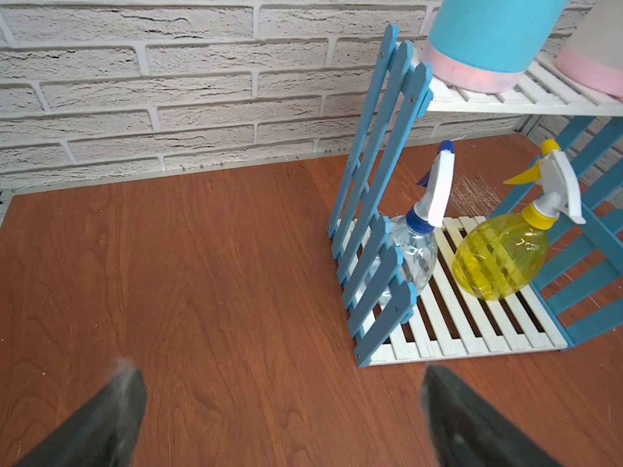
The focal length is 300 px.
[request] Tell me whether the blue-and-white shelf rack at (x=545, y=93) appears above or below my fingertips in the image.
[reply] Above.
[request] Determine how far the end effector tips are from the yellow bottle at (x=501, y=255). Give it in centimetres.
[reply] 40.2cm.
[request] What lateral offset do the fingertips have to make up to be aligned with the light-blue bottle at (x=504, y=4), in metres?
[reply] Right: 0.152m.
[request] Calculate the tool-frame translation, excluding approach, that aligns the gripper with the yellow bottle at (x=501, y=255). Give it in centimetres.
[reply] Right: 27.8cm, down: 13.5cm.
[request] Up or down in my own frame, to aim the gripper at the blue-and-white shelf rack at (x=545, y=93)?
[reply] Up.
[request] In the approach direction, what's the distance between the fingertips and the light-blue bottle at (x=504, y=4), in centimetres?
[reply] 18.3cm.
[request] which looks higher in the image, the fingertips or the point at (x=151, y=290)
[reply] The point at (x=151, y=290).
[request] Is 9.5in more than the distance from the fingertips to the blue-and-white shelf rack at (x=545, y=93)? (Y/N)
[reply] N.
